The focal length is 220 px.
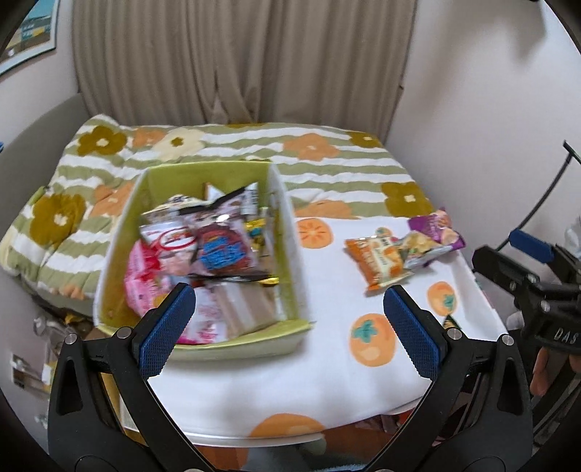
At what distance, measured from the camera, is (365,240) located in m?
0.404

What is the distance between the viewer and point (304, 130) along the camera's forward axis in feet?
3.889

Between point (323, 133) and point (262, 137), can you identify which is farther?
point (323, 133)

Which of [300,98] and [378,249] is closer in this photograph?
[378,249]

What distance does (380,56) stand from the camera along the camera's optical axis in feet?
3.363

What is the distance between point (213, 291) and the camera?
0.290 meters

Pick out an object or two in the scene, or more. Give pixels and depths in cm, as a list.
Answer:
- striped floral quilt (326, 159): 103.5 cm
- cloth (326, 381): 25.9 cm

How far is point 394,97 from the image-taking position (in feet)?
3.867

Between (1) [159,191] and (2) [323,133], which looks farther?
(2) [323,133]

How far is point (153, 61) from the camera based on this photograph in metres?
0.884

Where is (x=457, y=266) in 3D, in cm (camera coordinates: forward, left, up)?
(40.2, -38.4, -10.1)

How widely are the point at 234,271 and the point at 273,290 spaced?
0.317 ft

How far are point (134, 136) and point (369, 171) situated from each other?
4.114 ft

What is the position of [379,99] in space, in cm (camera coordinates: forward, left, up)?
(125.1, -60.1, 82.2)

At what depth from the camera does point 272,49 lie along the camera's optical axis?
1002 mm

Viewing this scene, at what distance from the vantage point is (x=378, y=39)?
93.6cm

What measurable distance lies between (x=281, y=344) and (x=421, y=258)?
11.29 inches

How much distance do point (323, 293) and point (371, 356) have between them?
0.137m
